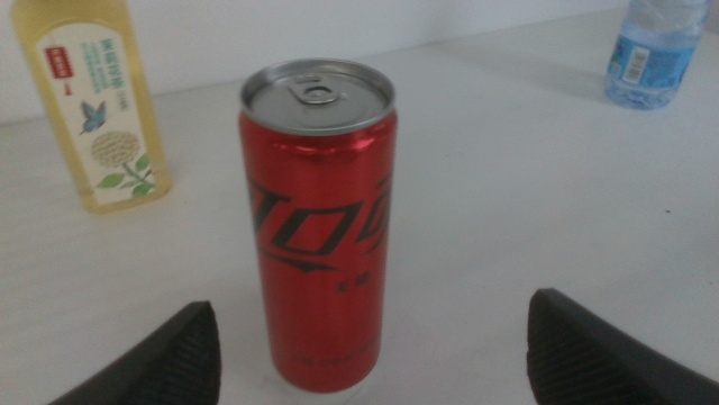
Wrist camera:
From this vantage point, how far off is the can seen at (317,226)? approx. 18.0 centimeters
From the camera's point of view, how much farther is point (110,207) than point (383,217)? approx. 15.4 centimeters
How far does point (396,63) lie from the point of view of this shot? approx. 59.6 centimeters
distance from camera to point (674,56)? approx. 43.5 centimeters
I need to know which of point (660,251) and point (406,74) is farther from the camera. point (406,74)
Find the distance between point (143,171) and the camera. approx. 35.1 centimeters
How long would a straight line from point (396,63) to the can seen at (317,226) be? approx. 45.3 centimeters
